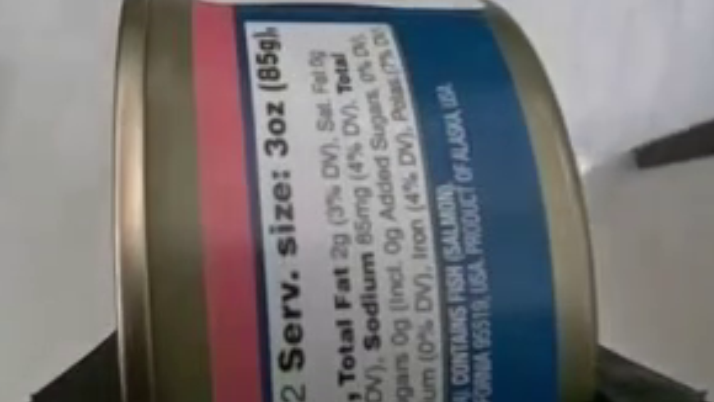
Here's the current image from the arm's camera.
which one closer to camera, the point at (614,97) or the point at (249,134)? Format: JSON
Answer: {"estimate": "point at (249,134)"}
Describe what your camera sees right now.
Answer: A metal can lies on its side close to the camera, with its label text running up the image. The label has a pink stripe, a white nutrition panel and a blue section that mentions salmon and Alaska. The background is pale and blurry, with dark shapes at the lower corners and the right edge.
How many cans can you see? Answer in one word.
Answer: One
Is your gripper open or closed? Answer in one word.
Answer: Open
